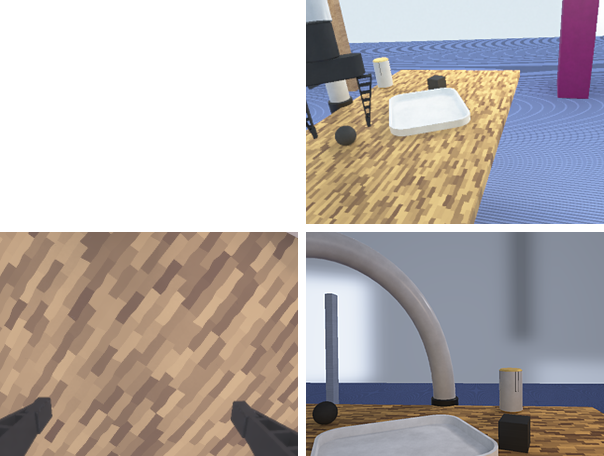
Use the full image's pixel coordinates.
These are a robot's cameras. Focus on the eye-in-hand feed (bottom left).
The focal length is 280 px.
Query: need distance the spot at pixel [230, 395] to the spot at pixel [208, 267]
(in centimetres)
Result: 12.7 cm or so.
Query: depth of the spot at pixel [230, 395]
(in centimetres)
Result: About 27.6 cm.
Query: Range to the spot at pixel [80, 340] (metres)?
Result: About 0.260 m.
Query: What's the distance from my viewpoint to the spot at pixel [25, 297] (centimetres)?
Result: 24.9 cm.
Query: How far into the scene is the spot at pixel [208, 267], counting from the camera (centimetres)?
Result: 24.7 cm or so.
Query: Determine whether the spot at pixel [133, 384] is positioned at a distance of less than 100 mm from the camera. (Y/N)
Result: N
